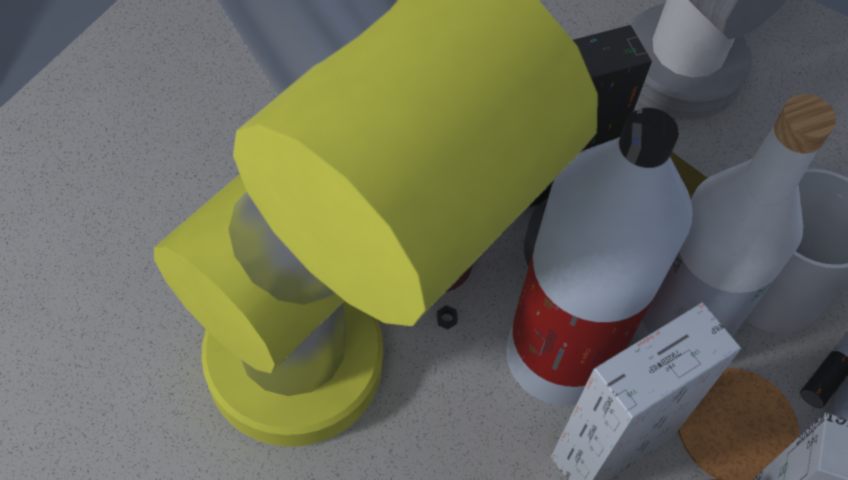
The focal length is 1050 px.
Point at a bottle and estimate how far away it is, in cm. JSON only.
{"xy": [599, 257], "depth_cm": 62.2}
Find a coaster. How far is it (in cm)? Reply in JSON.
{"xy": [739, 426], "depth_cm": 81.8}
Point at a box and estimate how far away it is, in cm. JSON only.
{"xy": [643, 396], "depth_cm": 64.2}
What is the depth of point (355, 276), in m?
0.435
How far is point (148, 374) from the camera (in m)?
0.820
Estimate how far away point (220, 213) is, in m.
0.628
